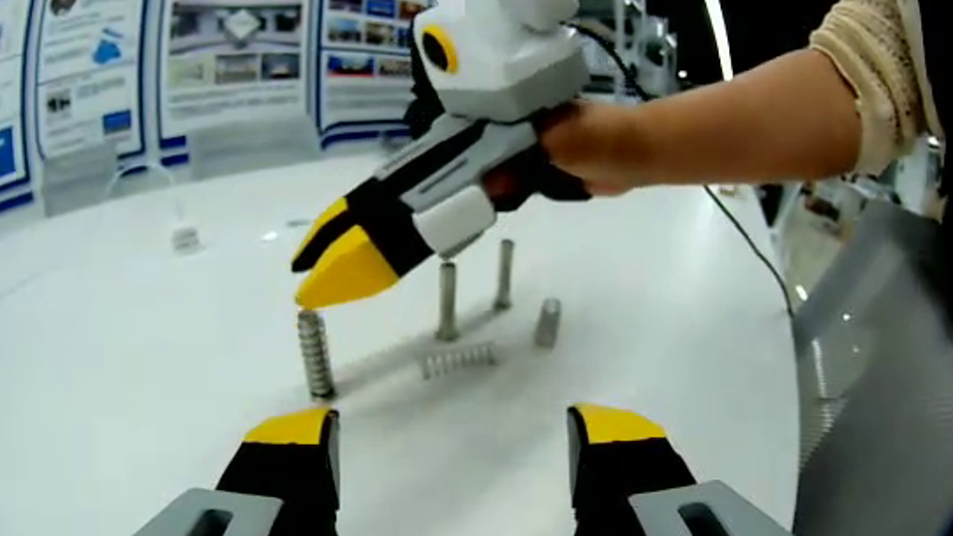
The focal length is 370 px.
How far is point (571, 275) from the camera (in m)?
0.367
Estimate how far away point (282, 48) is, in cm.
186.5
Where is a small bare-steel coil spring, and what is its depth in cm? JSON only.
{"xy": [441, 362], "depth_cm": 23.4}
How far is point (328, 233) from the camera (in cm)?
18.9
